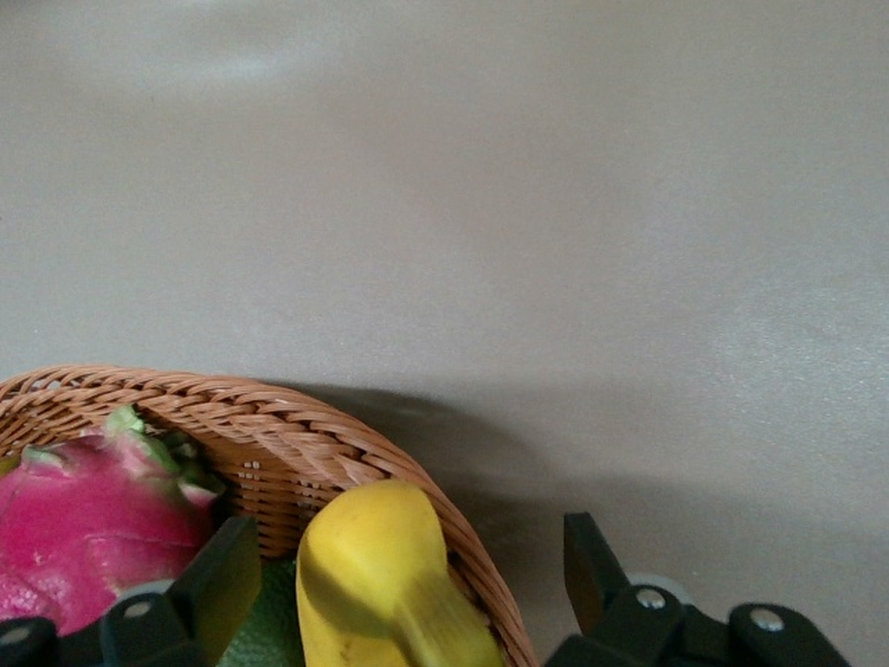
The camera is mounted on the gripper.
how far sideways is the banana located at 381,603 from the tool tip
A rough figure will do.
5mm to the left
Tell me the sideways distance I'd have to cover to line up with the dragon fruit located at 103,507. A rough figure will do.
121mm to the left
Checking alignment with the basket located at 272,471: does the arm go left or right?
left
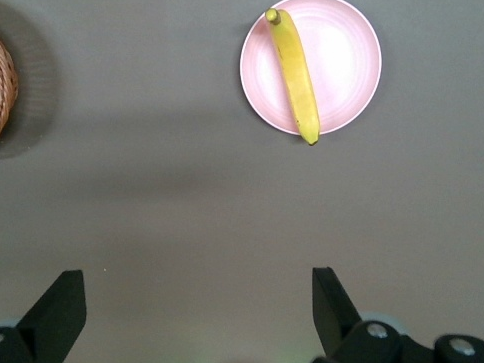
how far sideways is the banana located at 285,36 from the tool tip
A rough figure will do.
92mm to the right
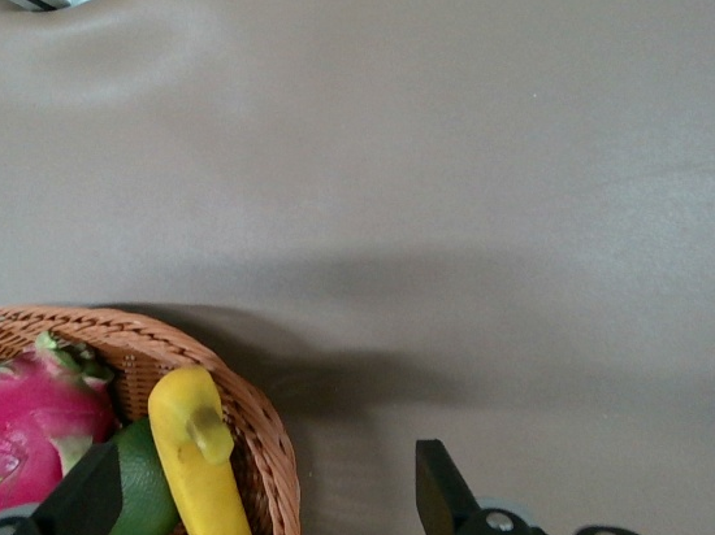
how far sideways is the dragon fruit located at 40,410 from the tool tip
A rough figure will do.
154mm to the left
